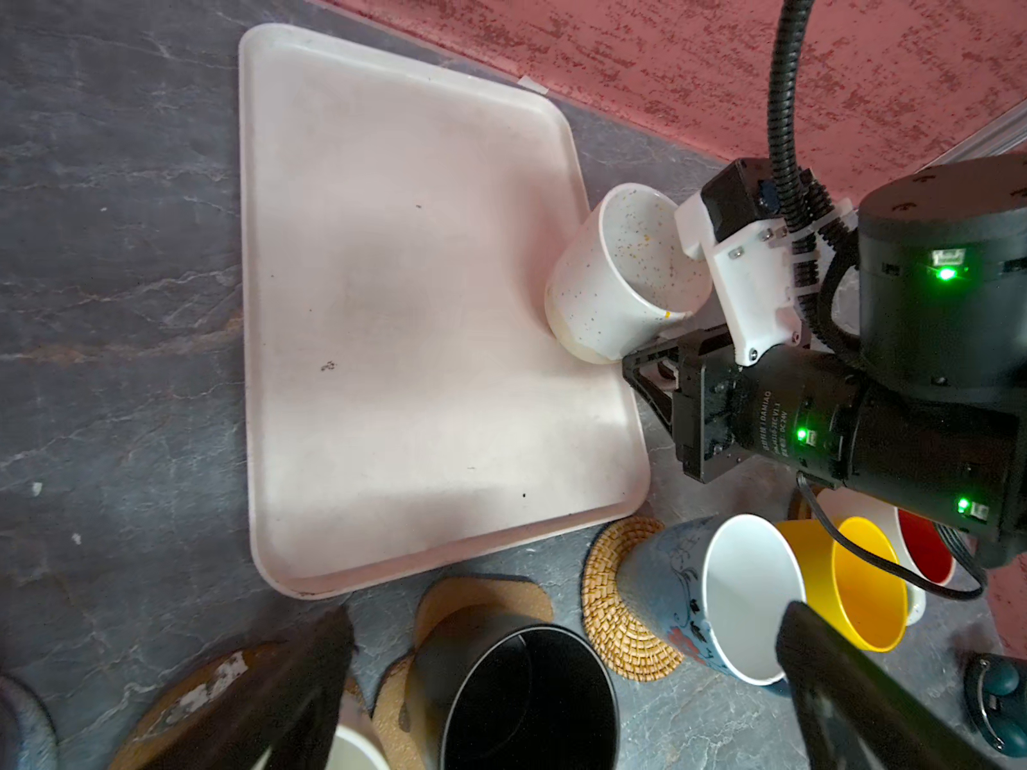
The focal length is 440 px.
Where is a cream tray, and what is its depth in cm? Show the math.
Position in the image: (387, 299)
Endpoints: (435, 66), (451, 563)
Size in pixels = sqrt((451 - 435)^2 + (563 - 66)^2) = 497 px
Real size ≈ 38.5 cm
Depth = focal length * real size / size in pixels = 440 * 38.5 / 497 = 34.1 cm
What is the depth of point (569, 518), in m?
0.324
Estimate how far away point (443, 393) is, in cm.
31.0
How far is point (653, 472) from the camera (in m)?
0.376
